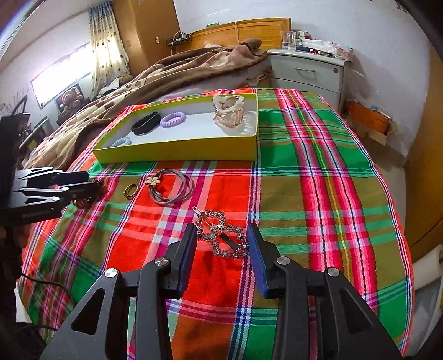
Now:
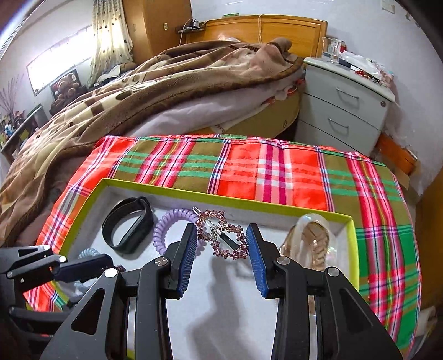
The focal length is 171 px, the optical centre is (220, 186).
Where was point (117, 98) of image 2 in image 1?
[125, 96]
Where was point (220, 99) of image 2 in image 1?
[201, 85]
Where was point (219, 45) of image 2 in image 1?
[204, 52]
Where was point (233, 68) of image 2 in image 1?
[214, 67]
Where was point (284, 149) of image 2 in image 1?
[231, 91]
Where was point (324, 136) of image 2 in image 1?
hidden
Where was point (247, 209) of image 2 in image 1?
[202, 102]
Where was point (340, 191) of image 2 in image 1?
[263, 99]
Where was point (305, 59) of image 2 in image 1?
[268, 51]
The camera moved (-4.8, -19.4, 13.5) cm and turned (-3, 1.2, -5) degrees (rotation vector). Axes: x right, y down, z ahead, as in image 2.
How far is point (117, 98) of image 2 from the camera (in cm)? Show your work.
Match in image 1: (125, 96)
Lens distortion: too large to triangulate
Estimated depth ≈ 55.7 cm
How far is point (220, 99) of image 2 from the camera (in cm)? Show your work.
Match in image 1: (201, 85)
Lens distortion: too large to triangulate
Estimated depth ≈ 43.2 cm
